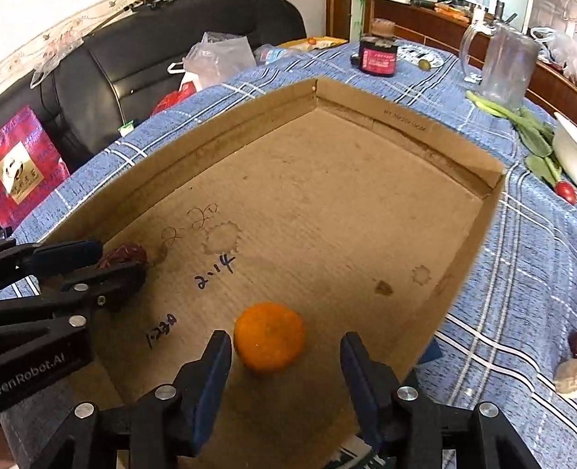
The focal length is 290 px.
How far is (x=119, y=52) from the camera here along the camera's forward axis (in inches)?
27.93

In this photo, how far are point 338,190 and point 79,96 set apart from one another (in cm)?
98.3

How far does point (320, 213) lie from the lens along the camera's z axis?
7.55 inches

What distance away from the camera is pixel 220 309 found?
15.1 centimetres

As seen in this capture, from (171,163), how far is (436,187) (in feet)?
0.70

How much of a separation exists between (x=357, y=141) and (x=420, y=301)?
15.7 cm

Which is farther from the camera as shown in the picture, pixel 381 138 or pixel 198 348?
pixel 381 138

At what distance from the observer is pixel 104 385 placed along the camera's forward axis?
0.378 ft

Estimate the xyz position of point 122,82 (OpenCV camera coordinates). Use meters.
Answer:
(-0.563, -0.543, 0.761)

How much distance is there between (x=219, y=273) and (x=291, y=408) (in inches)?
3.42

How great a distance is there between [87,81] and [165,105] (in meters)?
0.44

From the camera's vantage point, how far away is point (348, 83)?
32.6 cm

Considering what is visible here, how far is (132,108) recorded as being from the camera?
819mm

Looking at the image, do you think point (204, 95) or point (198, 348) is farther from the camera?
point (204, 95)

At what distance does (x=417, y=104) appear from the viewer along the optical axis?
304mm

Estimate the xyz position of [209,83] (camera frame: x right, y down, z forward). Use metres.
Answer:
(-0.206, -0.406, 0.665)

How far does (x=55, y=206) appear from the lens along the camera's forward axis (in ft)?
0.65

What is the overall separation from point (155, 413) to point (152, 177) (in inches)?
7.06

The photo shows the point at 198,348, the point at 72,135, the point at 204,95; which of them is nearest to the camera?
the point at 198,348

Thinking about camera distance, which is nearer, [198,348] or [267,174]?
[198,348]

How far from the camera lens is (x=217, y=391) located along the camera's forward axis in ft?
0.28

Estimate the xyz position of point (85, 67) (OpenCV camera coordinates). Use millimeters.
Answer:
(-672, -591, 656)

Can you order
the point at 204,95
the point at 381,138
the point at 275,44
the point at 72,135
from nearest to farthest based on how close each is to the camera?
the point at 381,138
the point at 204,95
the point at 72,135
the point at 275,44
